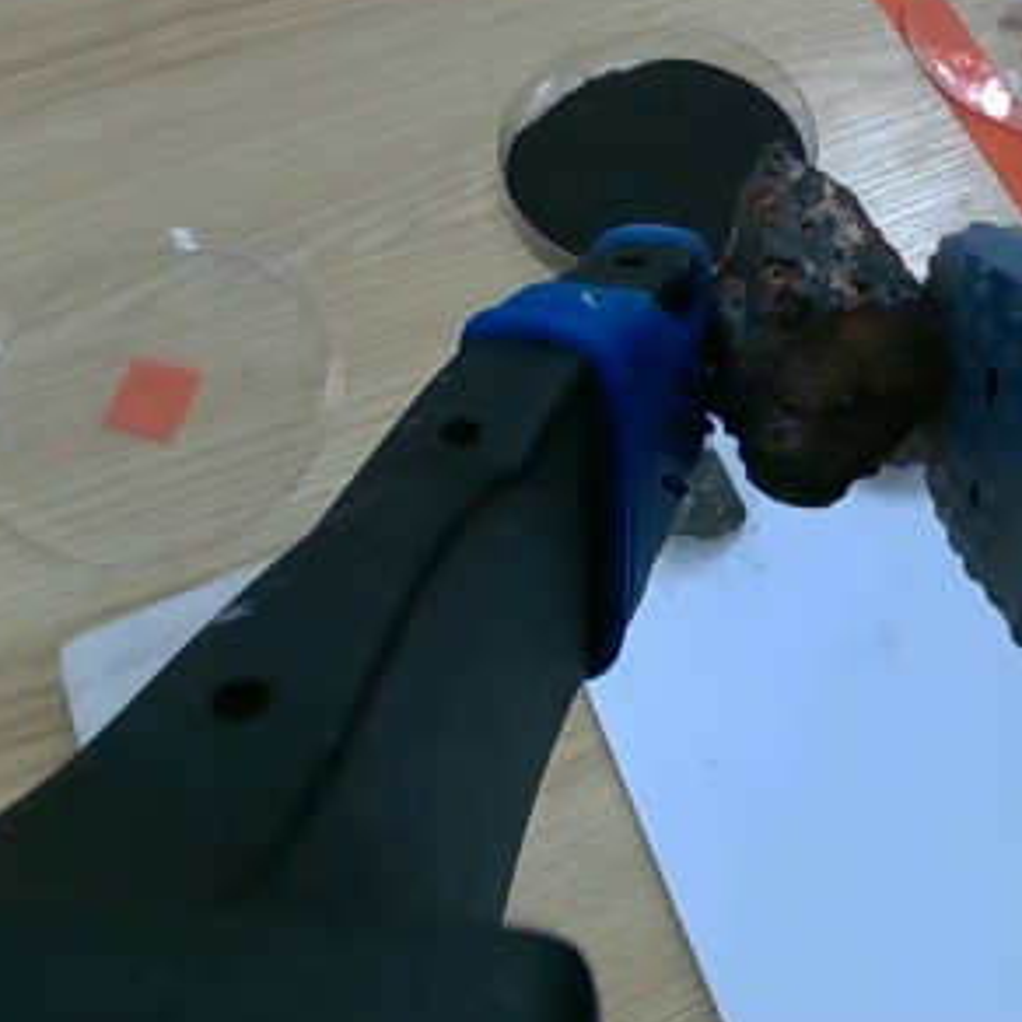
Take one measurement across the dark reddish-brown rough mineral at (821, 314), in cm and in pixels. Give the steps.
Physical size ≈ 2.3 cm
Edge pixels: (718, 366), (909, 271)
Size in pixels = √((909 − 718)² + (366 − 271)²) = 213 px
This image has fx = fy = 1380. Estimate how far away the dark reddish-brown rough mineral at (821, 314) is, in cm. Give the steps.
Distance = focal length × physical size / size in pixels = 1380 × 2.3 / 213 = 14.9 cm
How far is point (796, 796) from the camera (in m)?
0.30
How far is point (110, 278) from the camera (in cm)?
36.5
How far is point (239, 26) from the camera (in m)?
0.42
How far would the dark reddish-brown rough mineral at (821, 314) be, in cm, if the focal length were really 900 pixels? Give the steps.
Distance = focal length × physical size / size in pixels = 900 × 2.3 / 213 = 9.7 cm
